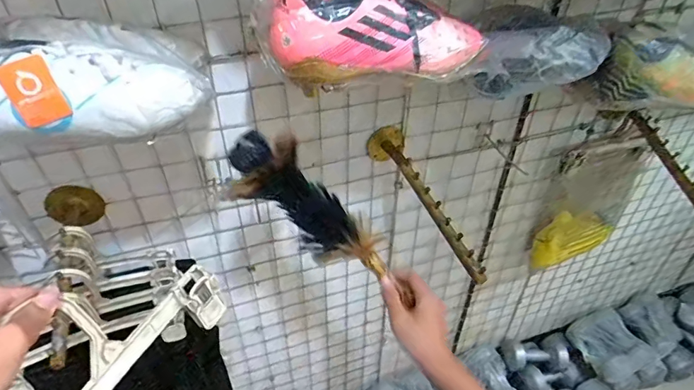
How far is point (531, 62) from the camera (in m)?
0.560
